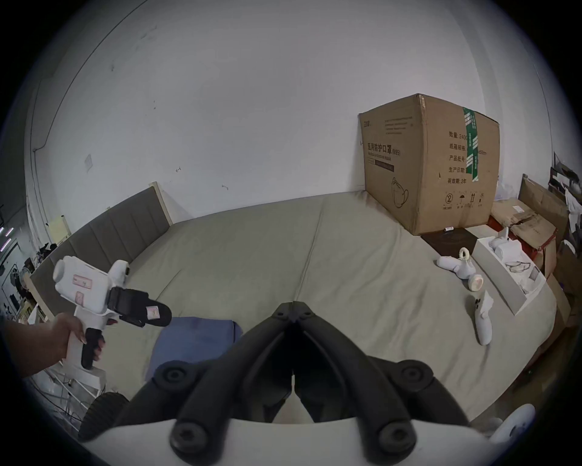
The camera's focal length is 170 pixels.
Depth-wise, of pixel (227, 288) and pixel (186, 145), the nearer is pixel (227, 288).
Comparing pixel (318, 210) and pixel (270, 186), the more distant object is pixel (270, 186).
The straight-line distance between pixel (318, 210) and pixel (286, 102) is 0.678 metres.
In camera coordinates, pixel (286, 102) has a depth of 0.829 metres.
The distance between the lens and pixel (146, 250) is 0.863 metres.
